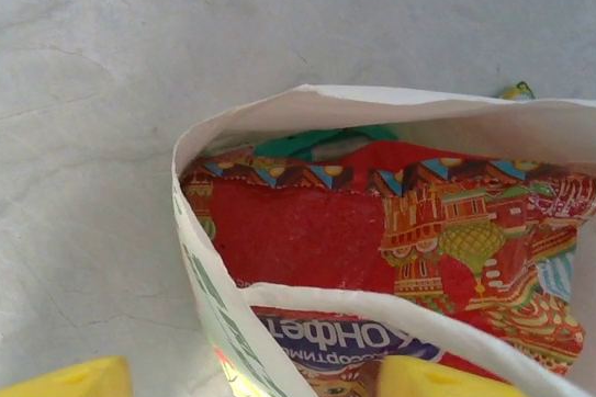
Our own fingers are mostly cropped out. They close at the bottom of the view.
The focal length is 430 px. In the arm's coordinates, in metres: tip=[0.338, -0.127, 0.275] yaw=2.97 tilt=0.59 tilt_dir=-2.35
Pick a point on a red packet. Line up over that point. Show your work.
Red packet: pixel (313, 231)
Where the gripper would land: (135, 269)
Error right in the image ≈ 0.065 m
Error up in the image ≈ 0.030 m
Image right, in the arm's axes = (cos(yaw), sin(yaw)) = (cos(2.97), sin(2.97)) = (-0.985, 0.171)
Image up, in the arm's axes = (-sin(yaw), cos(yaw)) = (-0.171, -0.985)
Move = error right · image right + error up · image up = 0.065 · (-0.985, 0.171) + 0.030 · (-0.171, -0.985) = (-0.069, -0.018) m
Target = tip + move = (0.338, -0.127) + (-0.069, -0.018) = (0.269, -0.145) m
Length of the move = √((-0.069)² + (-0.018)²) = 0.071 m
Already lined up (within 0.02 m)? 0.071 ≥ 0.02, so no
